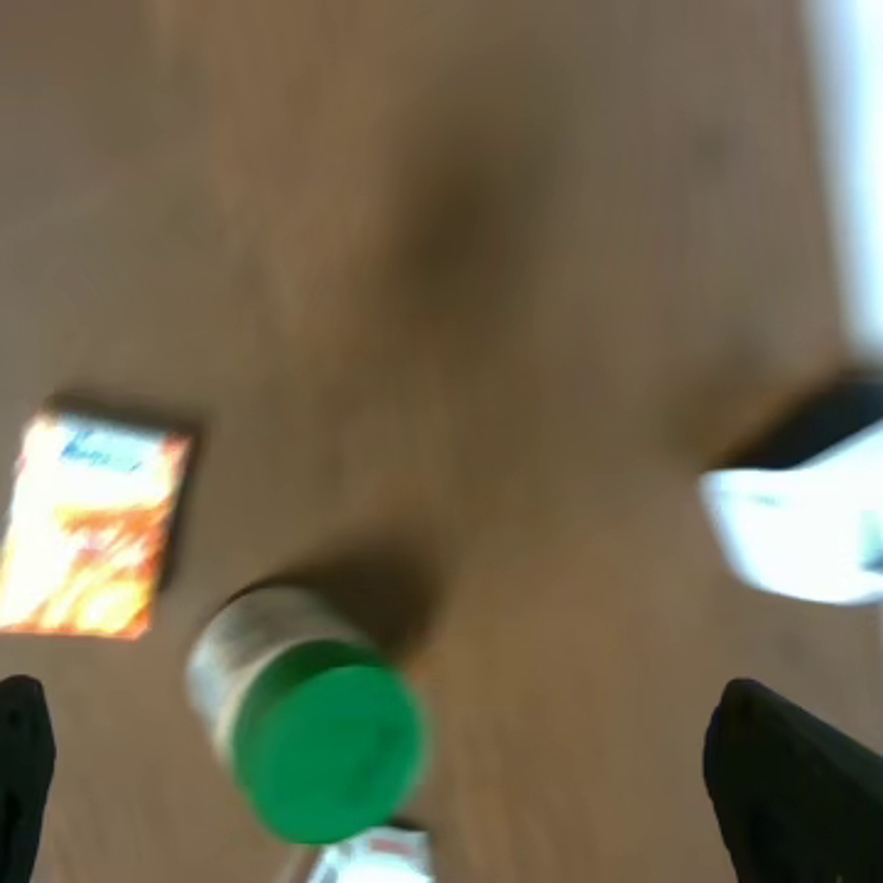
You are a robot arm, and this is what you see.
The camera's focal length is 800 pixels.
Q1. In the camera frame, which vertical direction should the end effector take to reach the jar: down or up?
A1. down

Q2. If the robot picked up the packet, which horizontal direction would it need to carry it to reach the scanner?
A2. right

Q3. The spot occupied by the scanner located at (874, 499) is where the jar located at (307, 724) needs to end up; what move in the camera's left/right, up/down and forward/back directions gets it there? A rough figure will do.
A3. right by 27 centimetres, then up by 7 centimetres, then forward by 13 centimetres

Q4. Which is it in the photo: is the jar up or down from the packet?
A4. down

